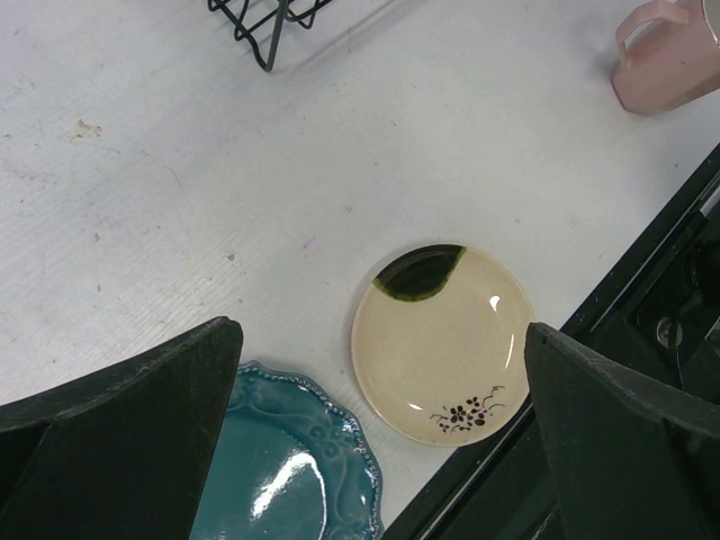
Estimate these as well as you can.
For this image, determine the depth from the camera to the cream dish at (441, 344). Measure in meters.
Approx. 0.375 meters

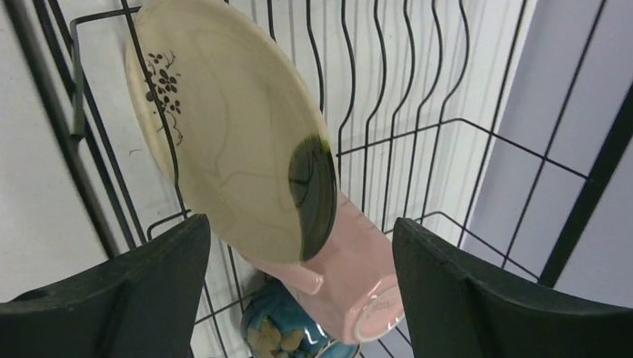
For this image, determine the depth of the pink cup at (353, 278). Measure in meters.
Approx. 0.242 meters

